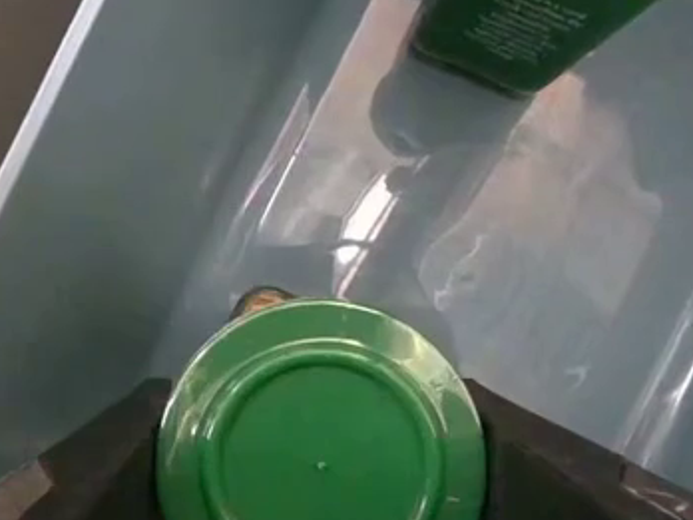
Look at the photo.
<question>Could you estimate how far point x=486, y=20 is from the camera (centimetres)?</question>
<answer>17.2 cm</answer>
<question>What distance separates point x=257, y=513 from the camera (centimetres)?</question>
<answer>8.2 cm</answer>
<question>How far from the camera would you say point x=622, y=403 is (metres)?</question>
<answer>0.215 m</answer>
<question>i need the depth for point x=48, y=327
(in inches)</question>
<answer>4.4 in</answer>
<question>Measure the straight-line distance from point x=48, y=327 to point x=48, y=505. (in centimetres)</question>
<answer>6.1 cm</answer>
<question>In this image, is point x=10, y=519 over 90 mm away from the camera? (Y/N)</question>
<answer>N</answer>
